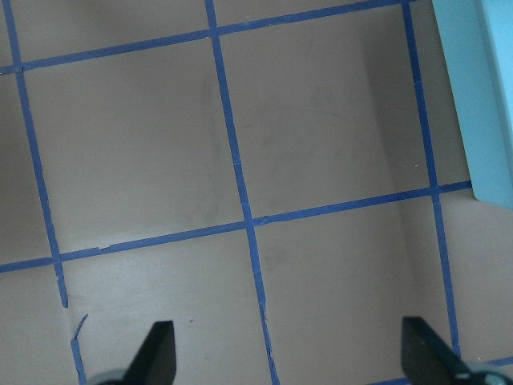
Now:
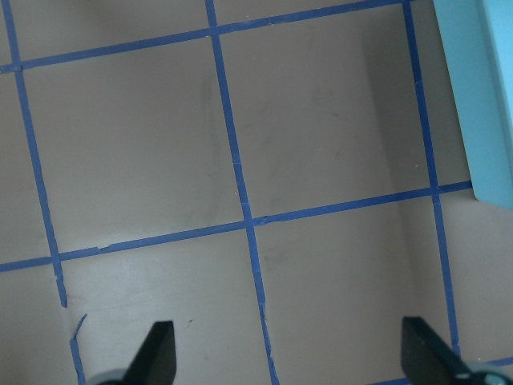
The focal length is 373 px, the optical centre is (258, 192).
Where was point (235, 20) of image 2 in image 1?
[235, 21]
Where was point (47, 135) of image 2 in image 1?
[48, 136]
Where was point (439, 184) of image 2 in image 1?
[439, 183]
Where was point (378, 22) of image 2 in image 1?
[378, 23]
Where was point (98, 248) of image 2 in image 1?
[99, 248]
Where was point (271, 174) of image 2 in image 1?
[271, 174]
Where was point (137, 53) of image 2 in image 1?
[137, 54]
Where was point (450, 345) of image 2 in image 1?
[450, 344]
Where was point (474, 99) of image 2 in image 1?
[474, 99]
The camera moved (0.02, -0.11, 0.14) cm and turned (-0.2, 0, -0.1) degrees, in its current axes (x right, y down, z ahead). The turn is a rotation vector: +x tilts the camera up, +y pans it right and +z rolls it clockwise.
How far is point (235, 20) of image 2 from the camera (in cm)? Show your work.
Same point in image 1: (235, 21)
Lens distortion: small
Corrected for the turn = (235, 21) rotated by (0.2, 0, 0.1) degrees = (235, 19)
Parallax in y = 19 − 20 = -1 px, too small to triangulate
Depth by eye ≈ 45.4 cm
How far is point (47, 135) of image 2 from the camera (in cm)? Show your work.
Same point in image 1: (48, 136)
Lens distortion: small
Corrected for the turn = (48, 136) rotated by (0.2, 0, 0.1) degrees = (48, 134)
Parallax in x = 48 − 47 = 1 px, too small to triangulate
Depth by eye ≈ 45.9 cm
